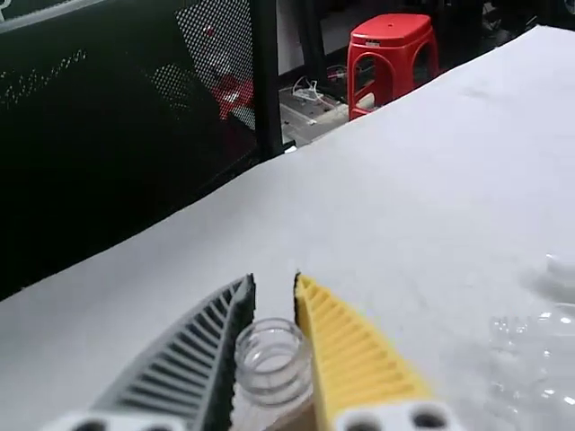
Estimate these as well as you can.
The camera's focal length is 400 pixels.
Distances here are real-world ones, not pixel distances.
How distant is the point at (177, 248) from the point at (74, 388)?
0.136 metres
How far away from the viewer does the point at (48, 301) sit?
0.350 metres
Of the point at (352, 127) and the point at (546, 376), which has the smaller depth?
the point at (546, 376)
If you measured straight from the point at (546, 376) to the point at (352, 127) with a ruler, what would you get?
0.319 metres
between the point at (177, 248) and the point at (60, 411) which is further from camera
the point at (177, 248)
What's the depth to the point at (74, 388)?
0.279 metres
From the camera, how far is the point at (463, 409)?
0.219 metres
